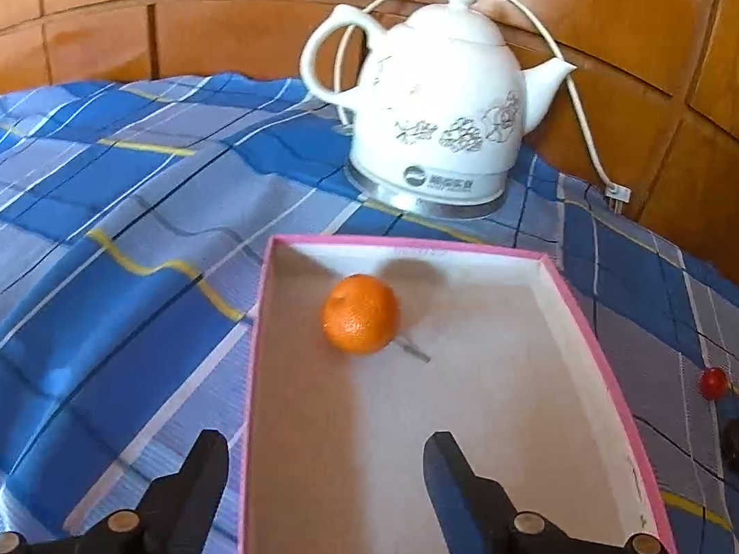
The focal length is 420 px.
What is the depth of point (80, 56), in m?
0.631
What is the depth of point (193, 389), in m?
0.212
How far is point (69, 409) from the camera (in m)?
0.167
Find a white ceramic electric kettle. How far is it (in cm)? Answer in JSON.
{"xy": [444, 104], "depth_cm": 27.3}
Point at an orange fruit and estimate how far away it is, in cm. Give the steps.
Pixel: (360, 315)
Opposite edges: (360, 274), (360, 354)
Size in pixels = 354 - 274 = 80 px
Actual size: about 4.1 cm
Depth = focal length * actual size / size in pixels = 420 * 4.1 / 80 = 21.5 cm
